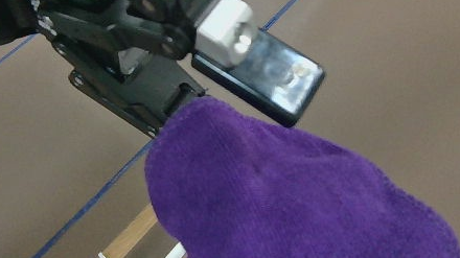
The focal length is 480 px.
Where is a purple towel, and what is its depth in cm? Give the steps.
Location: (293, 228)
Edge pixels: (155, 208), (429, 208)
Apparent size = 429 - 155 = 274 px
Real size ≈ 8.9 cm
Depth = focal length × real size / apparent size = 480 × 8.9 / 274 = 15.6 cm
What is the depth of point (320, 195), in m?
0.15
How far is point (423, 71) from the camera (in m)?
0.59
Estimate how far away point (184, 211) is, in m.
0.16
